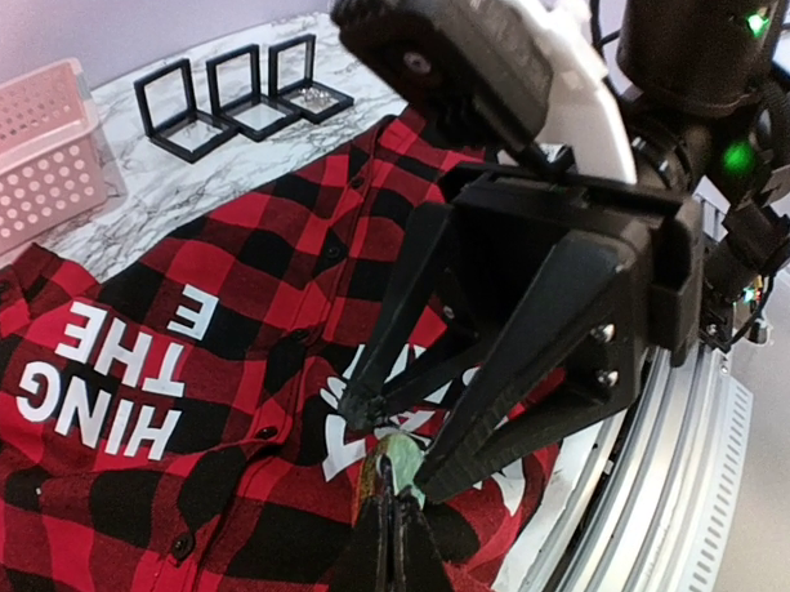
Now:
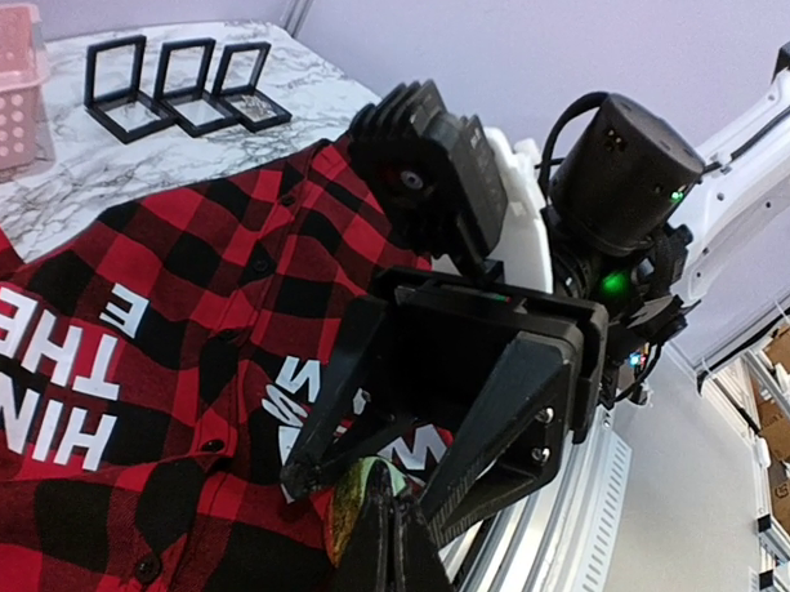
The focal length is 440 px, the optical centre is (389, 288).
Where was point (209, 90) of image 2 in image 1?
[266, 93]
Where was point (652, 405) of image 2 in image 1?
[773, 342]
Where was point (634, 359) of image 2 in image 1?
[749, 294]
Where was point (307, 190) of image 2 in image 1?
[375, 168]
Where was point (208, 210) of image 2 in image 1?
[277, 207]
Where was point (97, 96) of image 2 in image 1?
[156, 125]
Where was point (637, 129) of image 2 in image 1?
moved
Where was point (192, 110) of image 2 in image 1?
[254, 115]
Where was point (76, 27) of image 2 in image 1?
[126, 65]
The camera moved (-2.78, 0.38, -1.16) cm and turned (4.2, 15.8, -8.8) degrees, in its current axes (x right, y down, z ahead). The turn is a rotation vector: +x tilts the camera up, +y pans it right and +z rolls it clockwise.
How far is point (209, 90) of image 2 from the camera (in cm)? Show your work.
In image 1: (266, 93)
Lens distortion: too large to triangulate
Depth ≈ 45.7 cm
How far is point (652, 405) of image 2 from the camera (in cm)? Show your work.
In image 1: (773, 342)
Lens distortion: too large to triangulate
Depth ≈ 51.8 cm
